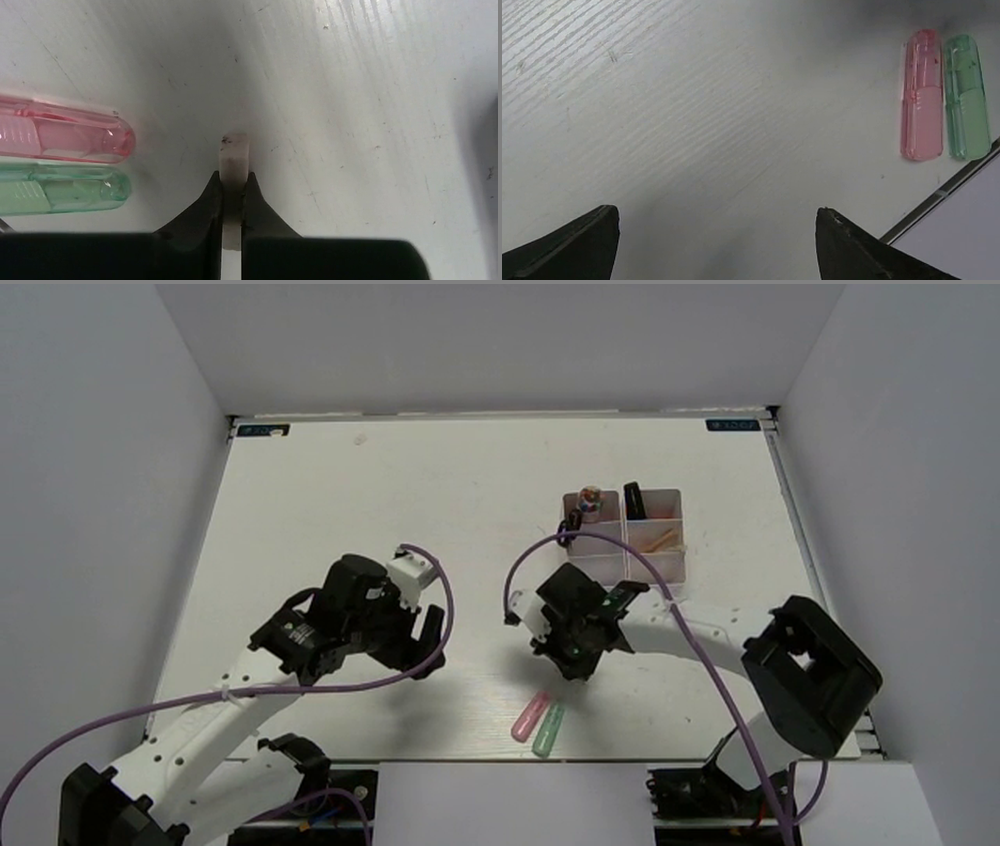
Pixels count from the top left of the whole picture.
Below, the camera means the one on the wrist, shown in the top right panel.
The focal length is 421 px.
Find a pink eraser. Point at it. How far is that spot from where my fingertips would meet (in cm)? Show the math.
Where the fingertips would meet: at (715, 216), depth ≈ 14.9 cm
Pink eraser: at (920, 96), depth ≈ 27.4 cm
Forward = object depth − fingertip depth = 27.4 − 14.9 = 12.5 cm
Right of the fingertips ≈ 13.0 cm
Down from the fingertips ≈ -6.5 cm
Straight-line distance = √(forward² + right² + down²) = √(12.5² + 13.0² + (-6.5)²) = 19.2 cm
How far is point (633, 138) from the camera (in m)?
0.245
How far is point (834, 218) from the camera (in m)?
0.128
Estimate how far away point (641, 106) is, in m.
0.243
